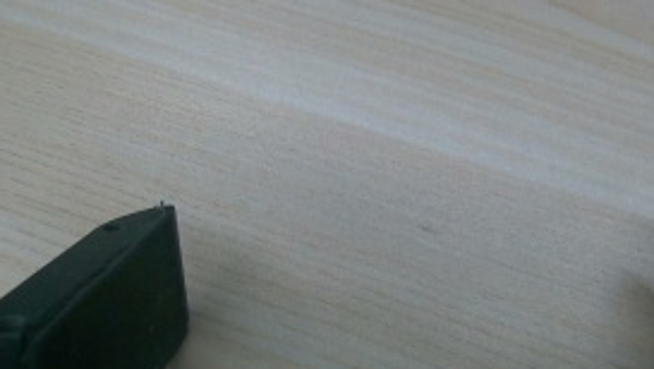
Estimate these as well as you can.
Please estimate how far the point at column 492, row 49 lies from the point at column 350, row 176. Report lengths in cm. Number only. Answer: 4.9
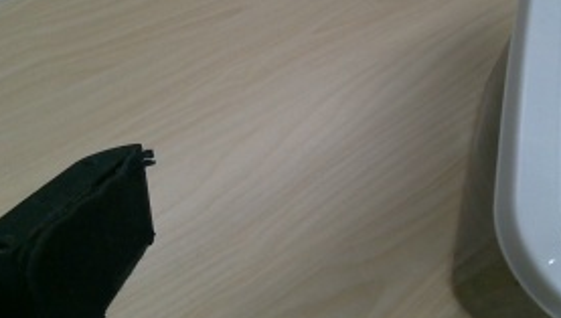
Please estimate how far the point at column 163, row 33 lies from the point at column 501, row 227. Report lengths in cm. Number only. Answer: 30.0
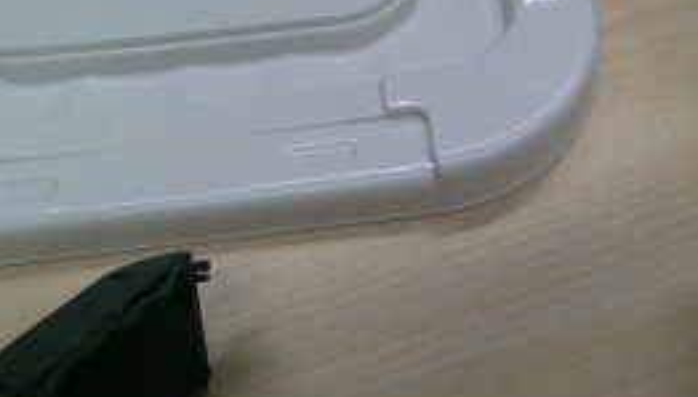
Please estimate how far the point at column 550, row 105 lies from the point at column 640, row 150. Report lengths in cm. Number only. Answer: 2.4
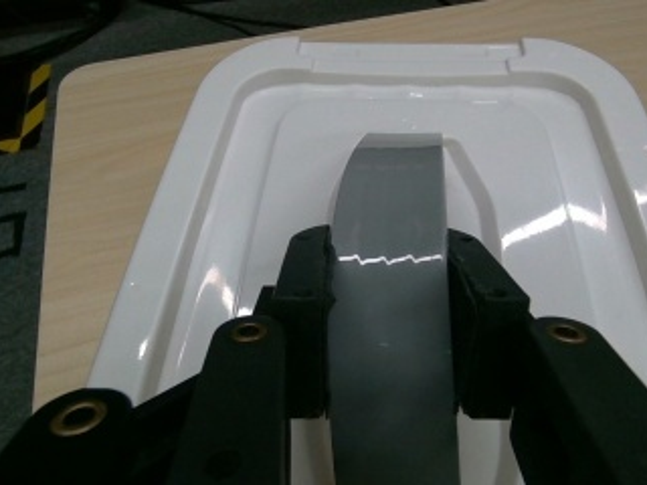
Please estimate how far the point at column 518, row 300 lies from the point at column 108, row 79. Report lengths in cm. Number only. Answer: 35.6
